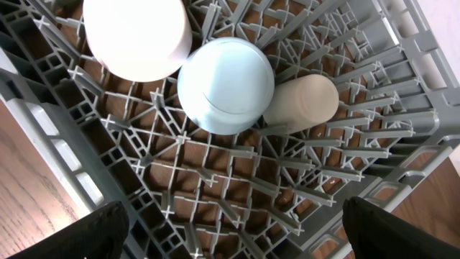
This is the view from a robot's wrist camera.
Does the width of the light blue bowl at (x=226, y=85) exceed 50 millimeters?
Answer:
Yes.
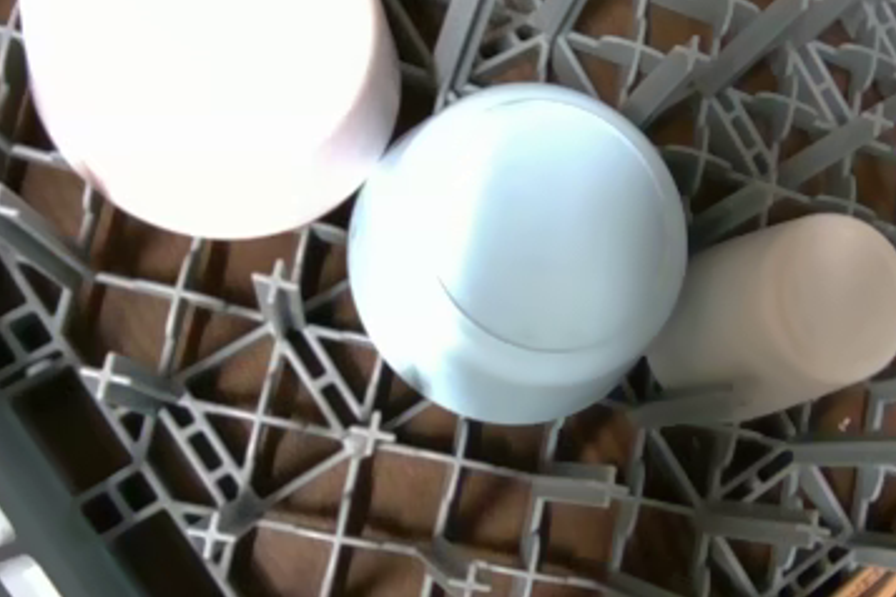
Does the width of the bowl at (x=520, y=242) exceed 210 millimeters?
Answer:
No.
